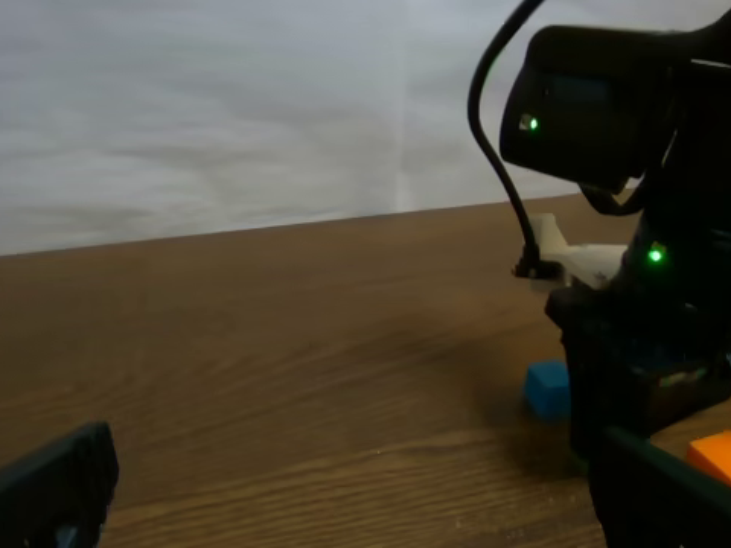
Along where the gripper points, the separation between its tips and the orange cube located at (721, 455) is 7.4 centimeters.
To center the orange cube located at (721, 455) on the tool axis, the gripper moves 13.8 centimeters right and 7.0 centimeters down.
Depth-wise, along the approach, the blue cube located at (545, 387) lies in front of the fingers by 20.9 centimeters.
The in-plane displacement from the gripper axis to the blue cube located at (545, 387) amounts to 12.5 centimeters right and 14.9 centimeters down.
